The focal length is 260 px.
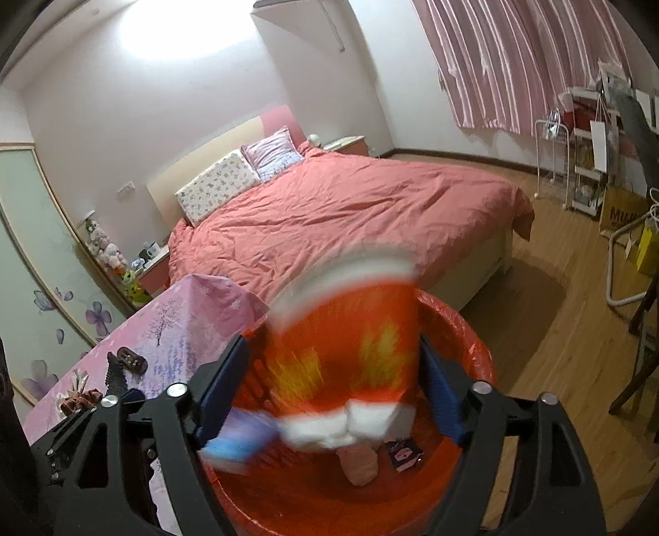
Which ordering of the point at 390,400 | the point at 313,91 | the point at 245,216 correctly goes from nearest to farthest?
the point at 390,400 → the point at 245,216 → the point at 313,91

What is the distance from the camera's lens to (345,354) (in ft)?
0.284

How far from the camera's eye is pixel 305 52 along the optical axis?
6.399 ft

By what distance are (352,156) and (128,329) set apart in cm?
165.5

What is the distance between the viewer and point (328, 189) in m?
1.320

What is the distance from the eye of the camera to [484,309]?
0.942 meters

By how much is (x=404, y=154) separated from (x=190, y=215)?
2.407 metres

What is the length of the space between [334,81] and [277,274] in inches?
95.72

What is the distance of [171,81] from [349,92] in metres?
1.838

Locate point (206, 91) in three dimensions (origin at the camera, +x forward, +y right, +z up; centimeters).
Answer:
(172.4, -109.8, 157.8)

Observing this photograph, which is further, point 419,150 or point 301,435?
point 419,150

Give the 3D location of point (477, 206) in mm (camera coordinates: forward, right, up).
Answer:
(729, 481, 200)

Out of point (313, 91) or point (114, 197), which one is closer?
point (114, 197)

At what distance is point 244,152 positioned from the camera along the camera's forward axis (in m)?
1.992

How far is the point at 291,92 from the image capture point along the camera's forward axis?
2086 mm

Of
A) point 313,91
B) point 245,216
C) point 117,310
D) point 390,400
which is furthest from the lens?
point 313,91

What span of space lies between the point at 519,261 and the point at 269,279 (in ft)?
3.824

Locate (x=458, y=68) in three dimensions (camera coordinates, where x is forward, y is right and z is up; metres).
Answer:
(1.448, 1.060, 1.641)

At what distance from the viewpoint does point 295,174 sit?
5.944 ft

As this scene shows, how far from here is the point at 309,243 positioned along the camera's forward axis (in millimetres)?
937

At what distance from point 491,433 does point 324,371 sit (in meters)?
0.059

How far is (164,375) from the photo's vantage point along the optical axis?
10.38 inches

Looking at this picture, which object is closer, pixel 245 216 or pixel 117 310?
pixel 245 216
